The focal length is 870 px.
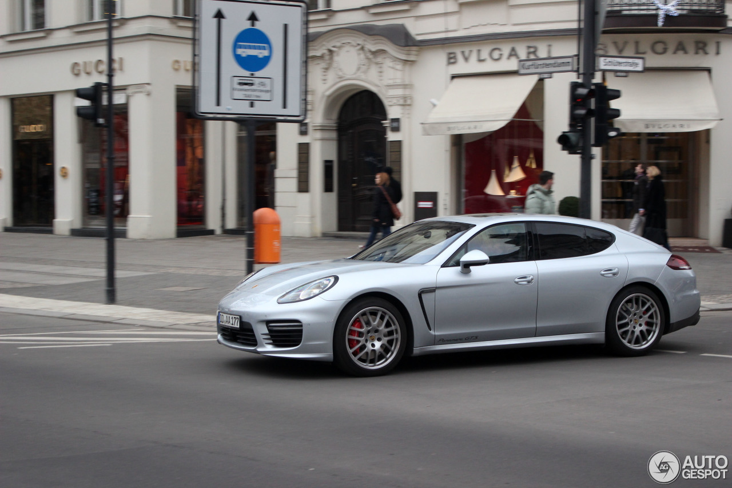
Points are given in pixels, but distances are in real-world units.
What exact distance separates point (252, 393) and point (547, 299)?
110 inches

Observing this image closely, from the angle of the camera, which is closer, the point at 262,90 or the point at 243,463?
the point at 243,463

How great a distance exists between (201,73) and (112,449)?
8.03 meters

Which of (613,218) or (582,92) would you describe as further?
(613,218)

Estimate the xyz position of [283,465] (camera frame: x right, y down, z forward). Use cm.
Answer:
(-45, 122, 477)

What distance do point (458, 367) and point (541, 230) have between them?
4.85 ft

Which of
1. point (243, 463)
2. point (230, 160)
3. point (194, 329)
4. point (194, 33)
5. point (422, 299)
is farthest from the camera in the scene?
point (230, 160)

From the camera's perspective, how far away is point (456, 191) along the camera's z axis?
829 inches

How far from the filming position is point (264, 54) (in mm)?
12562

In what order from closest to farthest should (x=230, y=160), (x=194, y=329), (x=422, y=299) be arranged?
(x=422, y=299) < (x=194, y=329) < (x=230, y=160)

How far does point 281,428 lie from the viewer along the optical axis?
5547mm

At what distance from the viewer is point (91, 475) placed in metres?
4.59

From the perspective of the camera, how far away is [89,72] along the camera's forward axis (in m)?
24.2

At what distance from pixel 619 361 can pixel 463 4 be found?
13984 millimetres

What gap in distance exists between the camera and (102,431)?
548 centimetres

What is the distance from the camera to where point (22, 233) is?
2573cm

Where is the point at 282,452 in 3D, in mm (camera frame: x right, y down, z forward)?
(-486, 1207, 5031)

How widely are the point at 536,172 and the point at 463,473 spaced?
15982 millimetres

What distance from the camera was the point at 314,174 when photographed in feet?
74.4

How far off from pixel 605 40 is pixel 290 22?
914 centimetres

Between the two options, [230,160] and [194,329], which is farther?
[230,160]

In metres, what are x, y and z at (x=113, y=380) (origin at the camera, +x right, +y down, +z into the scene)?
(-2.07, 1.12, 7.12)

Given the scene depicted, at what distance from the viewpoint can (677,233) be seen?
65.3 ft
